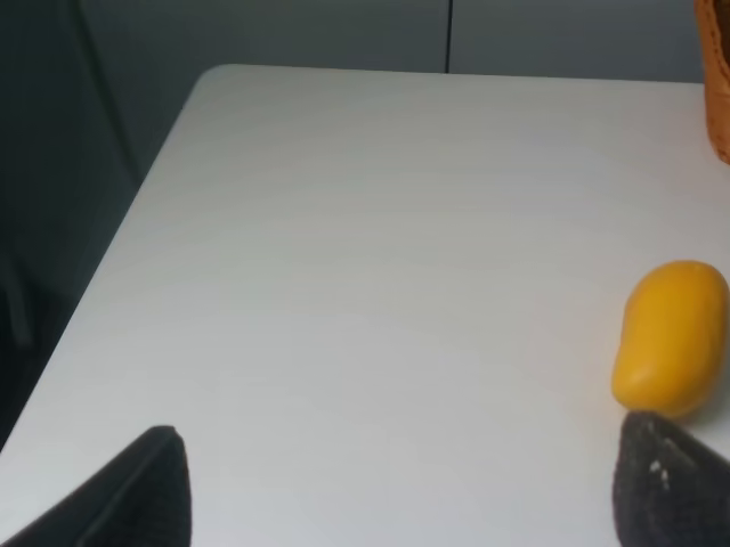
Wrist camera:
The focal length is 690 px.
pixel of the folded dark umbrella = Folded dark umbrella not visible.
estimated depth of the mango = 37.6 centimeters.
